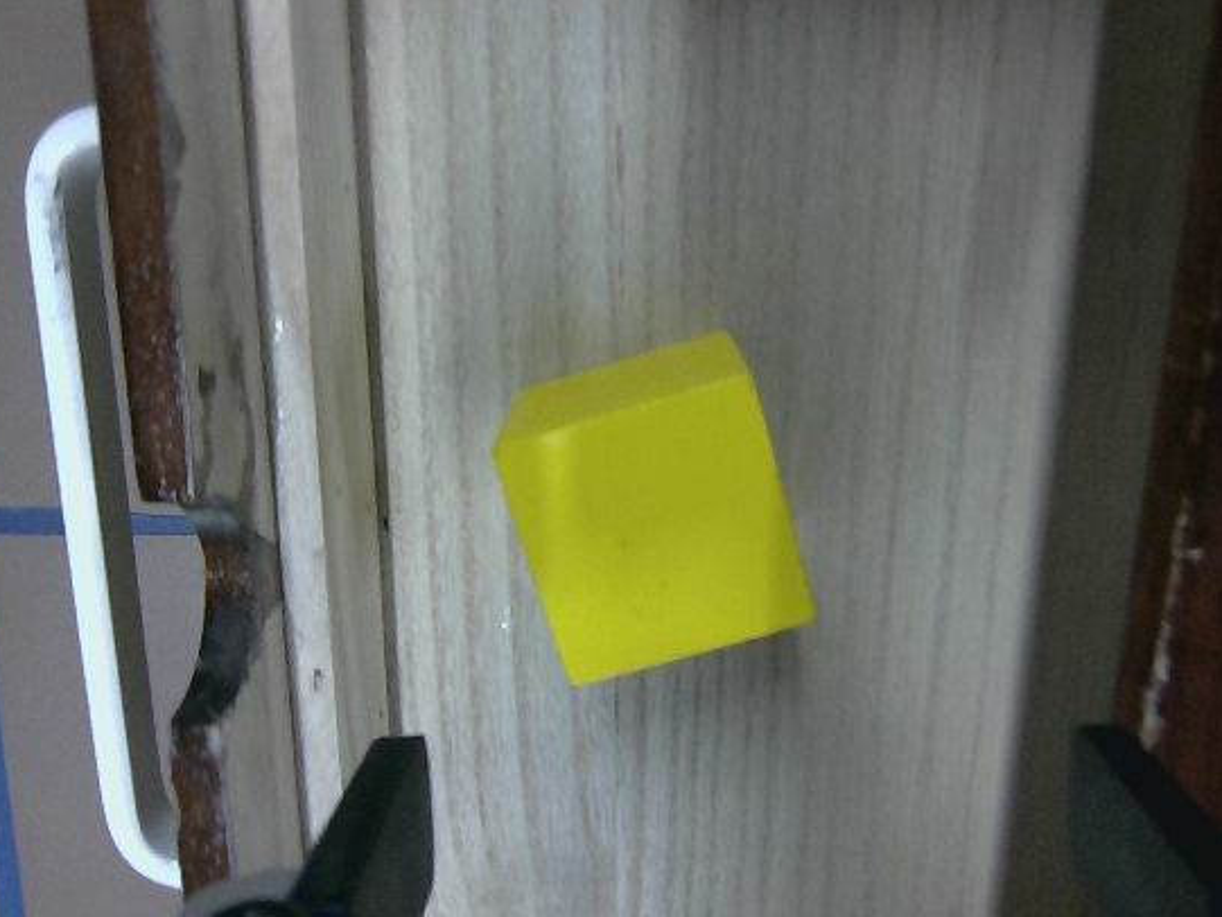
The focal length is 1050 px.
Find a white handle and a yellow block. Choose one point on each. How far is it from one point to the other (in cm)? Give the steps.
White handle: at (64, 170), depth ≈ 19.4 cm
Yellow block: at (638, 464), depth ≈ 19.1 cm
Difference in the image plane ≈ 11.9 cm
Depth difference = 19.4 - 19.1 = 0.3 cm
Distance = √(difference in the image plane² + depth difference²) = √(11.9² + 0.3²) = 11.9 cm
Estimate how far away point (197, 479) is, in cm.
16.9
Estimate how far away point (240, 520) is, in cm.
18.7
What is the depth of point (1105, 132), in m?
0.23
